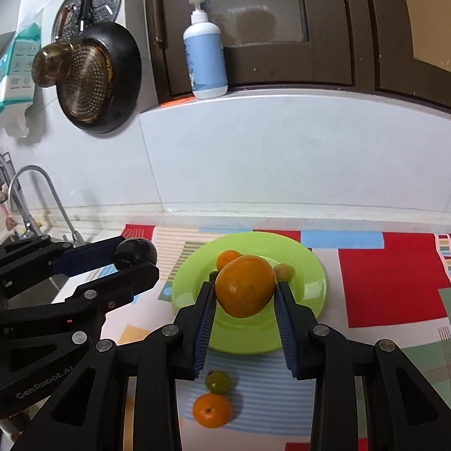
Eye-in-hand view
Q1. Seen from the camera, does reaching the sink tap at (78, 240) from its right put the hand between the orange at (246, 281) and the sink tap at (78, 240)?
(A) yes (B) no
A1. (A)

Q2. Setting something down next to the green fruit at (218, 382) but not between the green fruit at (218, 382) and the sink tap at (78, 240), which side of the green fruit at (218, 382) should it go, right or left?
(A) right (B) left
A2. (A)

Q3. A time-of-flight sensor at the camera times light round trips. Which gives the longer round trip: the sink tap at (78, 240) or the green fruit at (218, 382)?
(A) the sink tap (B) the green fruit
A3. (A)

